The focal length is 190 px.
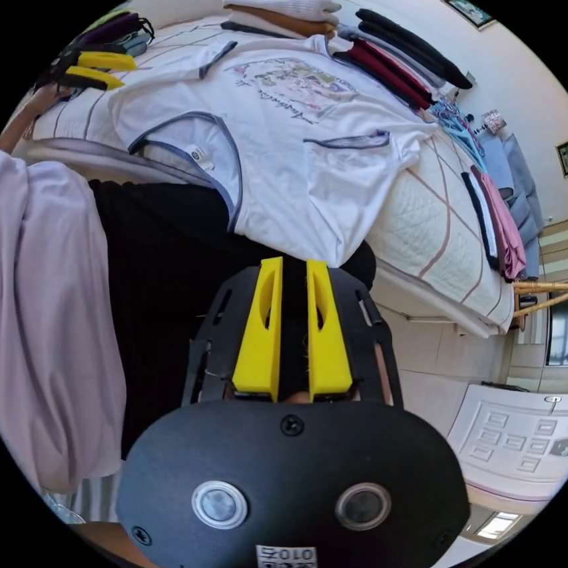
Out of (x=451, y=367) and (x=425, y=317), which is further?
(x=451, y=367)

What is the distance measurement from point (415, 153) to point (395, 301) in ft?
2.157

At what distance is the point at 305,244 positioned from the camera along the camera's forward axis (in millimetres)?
215

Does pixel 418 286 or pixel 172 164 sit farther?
pixel 418 286

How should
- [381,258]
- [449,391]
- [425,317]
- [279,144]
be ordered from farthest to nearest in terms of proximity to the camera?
[449,391], [425,317], [381,258], [279,144]

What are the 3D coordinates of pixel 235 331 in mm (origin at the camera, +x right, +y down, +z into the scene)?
(-21, 20, 78)

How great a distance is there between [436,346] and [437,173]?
121.6cm

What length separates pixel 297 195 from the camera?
0.715 ft

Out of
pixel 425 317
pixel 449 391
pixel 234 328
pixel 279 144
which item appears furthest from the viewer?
pixel 449 391

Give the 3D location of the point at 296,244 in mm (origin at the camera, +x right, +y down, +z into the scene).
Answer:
(14, -45, 214)

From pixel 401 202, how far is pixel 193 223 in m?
0.299

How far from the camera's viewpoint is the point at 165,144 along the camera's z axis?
0.667 ft

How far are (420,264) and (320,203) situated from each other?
0.783 feet

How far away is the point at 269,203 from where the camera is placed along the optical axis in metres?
0.215

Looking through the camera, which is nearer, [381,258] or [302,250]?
[302,250]

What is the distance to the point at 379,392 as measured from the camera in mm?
55

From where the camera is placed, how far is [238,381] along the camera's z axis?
2.42 inches

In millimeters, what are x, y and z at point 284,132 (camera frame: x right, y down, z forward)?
(-3, -199, 203)

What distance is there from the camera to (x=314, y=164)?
8.45 inches

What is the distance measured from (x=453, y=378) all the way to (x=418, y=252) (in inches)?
63.76

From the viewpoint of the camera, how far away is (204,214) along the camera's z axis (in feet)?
0.667

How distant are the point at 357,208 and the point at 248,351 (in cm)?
22.7

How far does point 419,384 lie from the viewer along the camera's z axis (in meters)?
0.919
